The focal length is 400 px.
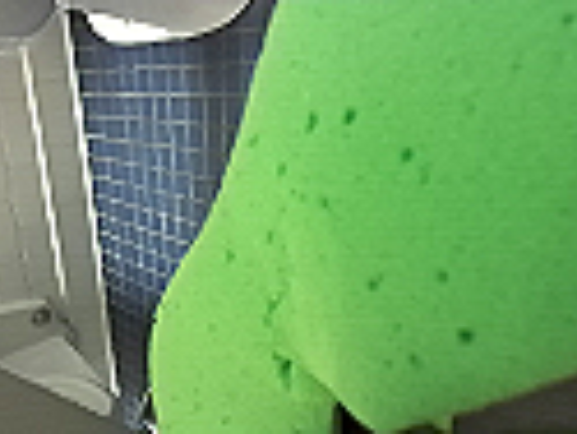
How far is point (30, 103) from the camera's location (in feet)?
3.061

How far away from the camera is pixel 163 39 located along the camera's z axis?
751mm

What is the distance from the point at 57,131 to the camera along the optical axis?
978 millimetres

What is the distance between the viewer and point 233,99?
0.690 m

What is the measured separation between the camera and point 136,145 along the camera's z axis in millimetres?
894

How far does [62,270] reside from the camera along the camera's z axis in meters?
1.051

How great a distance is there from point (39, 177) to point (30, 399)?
2.893ft

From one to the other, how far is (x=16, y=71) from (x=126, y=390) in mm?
910

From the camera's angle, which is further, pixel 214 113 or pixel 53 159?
pixel 53 159

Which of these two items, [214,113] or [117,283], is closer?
[214,113]

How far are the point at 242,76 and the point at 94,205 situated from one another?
62.2cm

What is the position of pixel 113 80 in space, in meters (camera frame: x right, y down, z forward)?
(-0.384, -0.299, 0.894)

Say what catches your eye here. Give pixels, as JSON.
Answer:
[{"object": "sponge", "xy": [477, 186]}]

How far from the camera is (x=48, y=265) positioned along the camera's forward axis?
3.363 ft

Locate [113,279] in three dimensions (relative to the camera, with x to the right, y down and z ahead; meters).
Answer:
(-0.472, 0.168, 1.096)

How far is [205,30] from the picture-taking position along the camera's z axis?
2.268ft

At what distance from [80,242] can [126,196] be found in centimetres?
22.7
